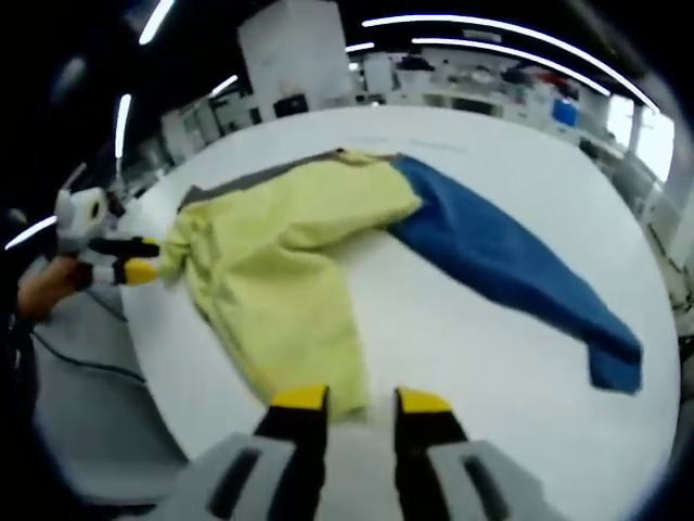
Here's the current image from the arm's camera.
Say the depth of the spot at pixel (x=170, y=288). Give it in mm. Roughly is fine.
222

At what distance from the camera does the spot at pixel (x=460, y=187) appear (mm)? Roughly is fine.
251

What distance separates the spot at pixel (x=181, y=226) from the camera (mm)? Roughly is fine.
229

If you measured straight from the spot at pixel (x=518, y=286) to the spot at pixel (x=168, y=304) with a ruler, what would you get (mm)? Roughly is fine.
358

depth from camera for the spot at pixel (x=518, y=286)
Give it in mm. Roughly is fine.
146

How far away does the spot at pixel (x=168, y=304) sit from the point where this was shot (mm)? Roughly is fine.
204

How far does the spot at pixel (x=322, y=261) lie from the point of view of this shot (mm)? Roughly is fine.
180

